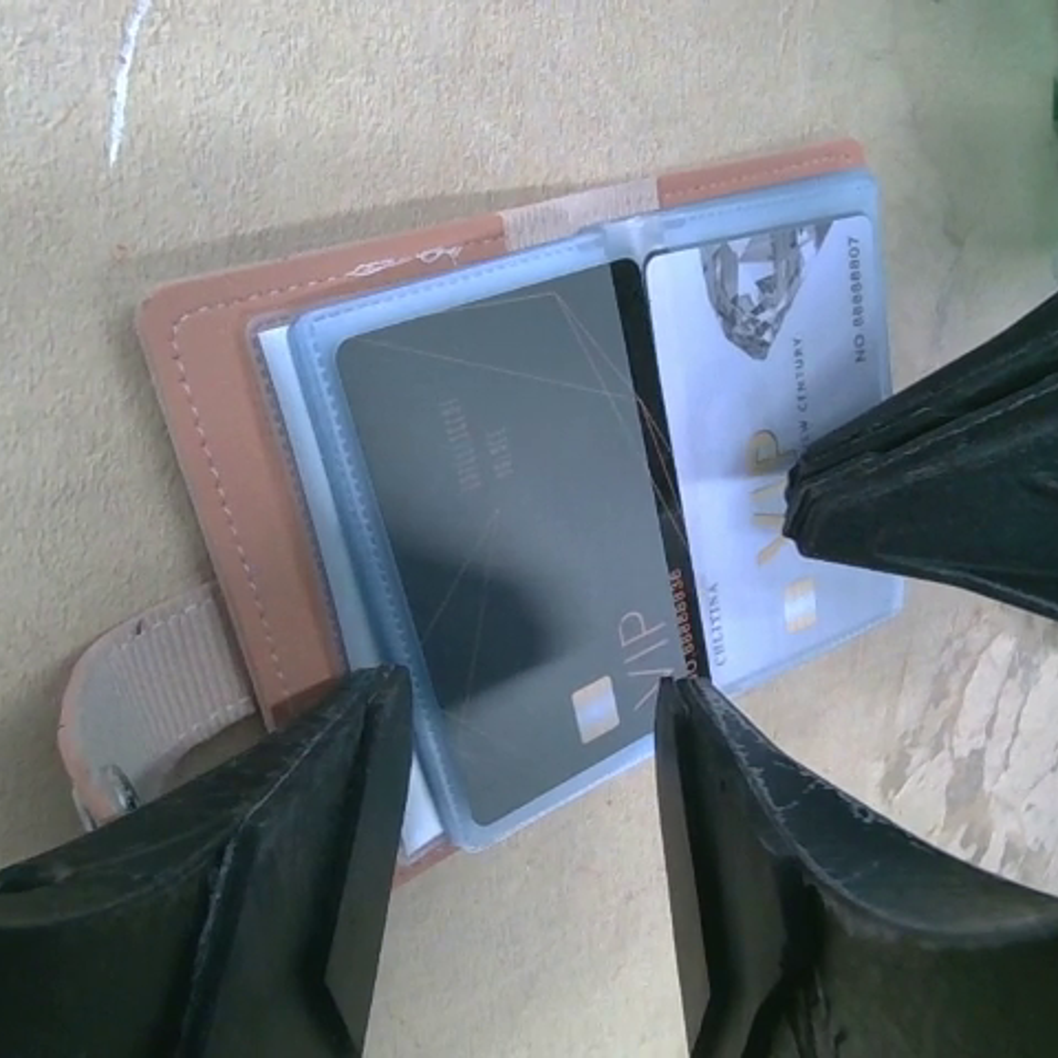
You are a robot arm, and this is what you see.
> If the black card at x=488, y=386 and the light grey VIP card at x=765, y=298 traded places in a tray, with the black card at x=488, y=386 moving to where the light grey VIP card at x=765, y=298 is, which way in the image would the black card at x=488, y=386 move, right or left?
right
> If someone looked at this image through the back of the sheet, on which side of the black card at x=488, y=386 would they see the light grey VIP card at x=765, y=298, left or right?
left
